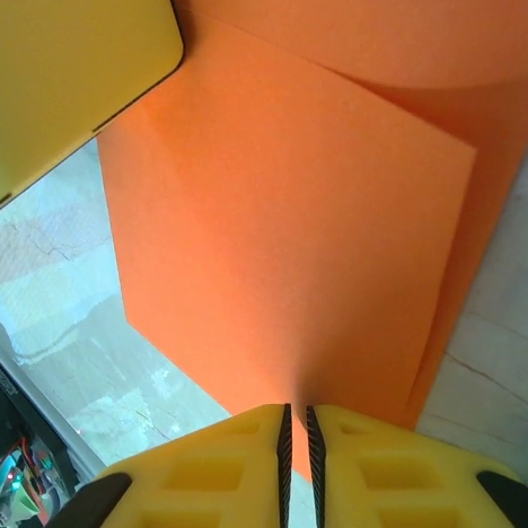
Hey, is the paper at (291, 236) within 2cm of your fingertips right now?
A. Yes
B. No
B
